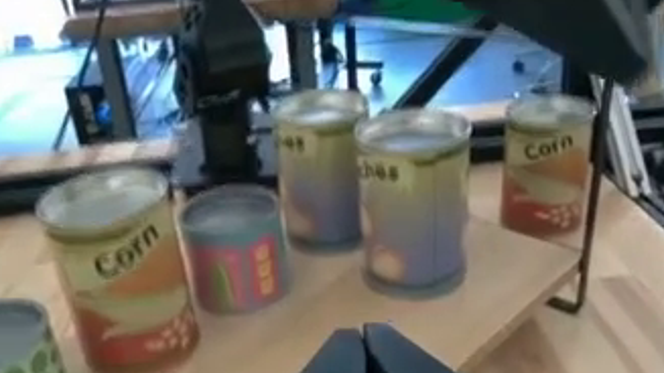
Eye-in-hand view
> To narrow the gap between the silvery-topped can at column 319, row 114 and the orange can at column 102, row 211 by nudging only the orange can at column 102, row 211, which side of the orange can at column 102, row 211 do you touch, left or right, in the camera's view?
left
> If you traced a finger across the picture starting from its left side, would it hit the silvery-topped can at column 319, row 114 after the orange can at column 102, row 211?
yes
